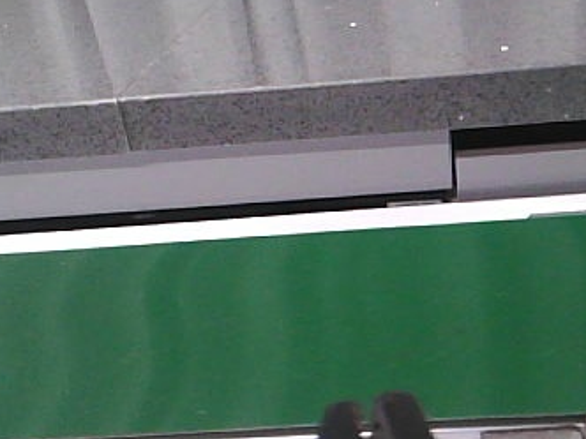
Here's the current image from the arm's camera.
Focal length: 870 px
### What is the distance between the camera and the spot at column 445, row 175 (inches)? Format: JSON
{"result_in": 24}

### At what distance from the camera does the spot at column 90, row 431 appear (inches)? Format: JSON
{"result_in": 13}

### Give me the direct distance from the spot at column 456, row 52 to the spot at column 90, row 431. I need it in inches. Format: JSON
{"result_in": 16}

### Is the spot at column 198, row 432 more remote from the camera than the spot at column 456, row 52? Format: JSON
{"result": false}

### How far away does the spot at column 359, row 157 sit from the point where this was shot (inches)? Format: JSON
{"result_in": 24}

